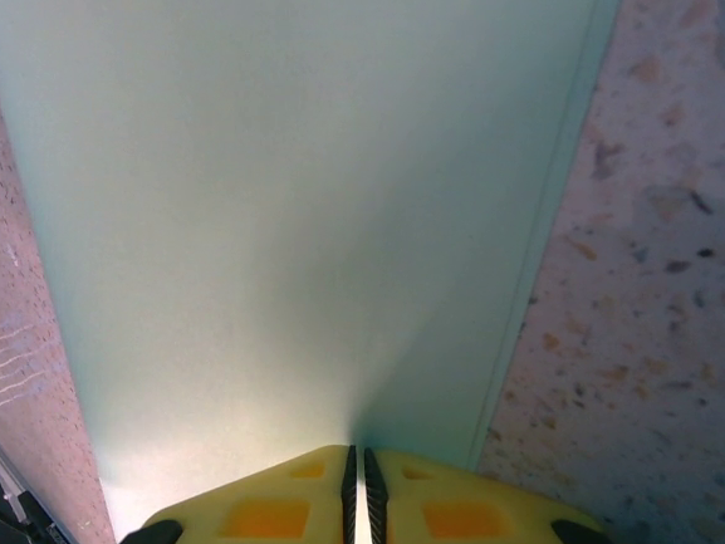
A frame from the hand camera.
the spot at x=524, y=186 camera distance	5.5 centimetres
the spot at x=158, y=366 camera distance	14.2 centimetres
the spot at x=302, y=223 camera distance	7.9 centimetres
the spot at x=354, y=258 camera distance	7.5 centimetres
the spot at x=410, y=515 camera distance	6.3 centimetres
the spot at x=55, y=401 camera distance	25.7 centimetres
